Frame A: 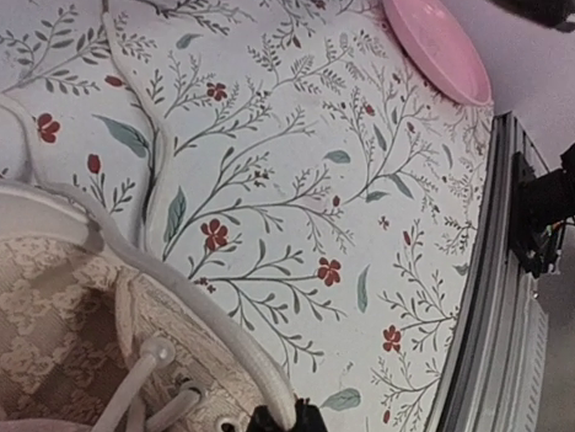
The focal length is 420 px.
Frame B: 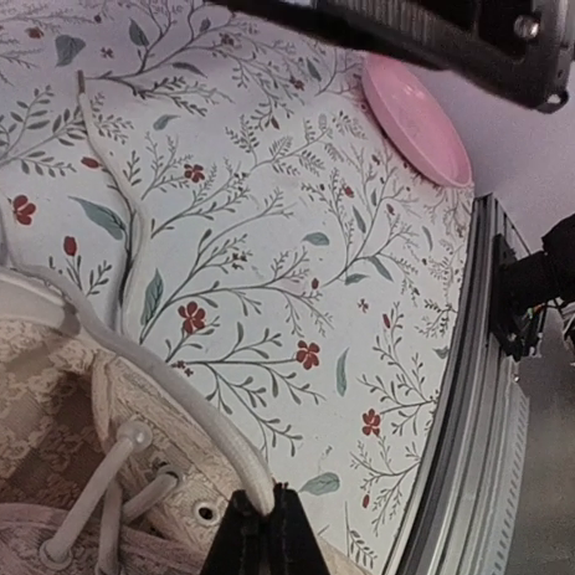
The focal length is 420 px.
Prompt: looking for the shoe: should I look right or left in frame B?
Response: Left

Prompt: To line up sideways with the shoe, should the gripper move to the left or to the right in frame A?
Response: Left

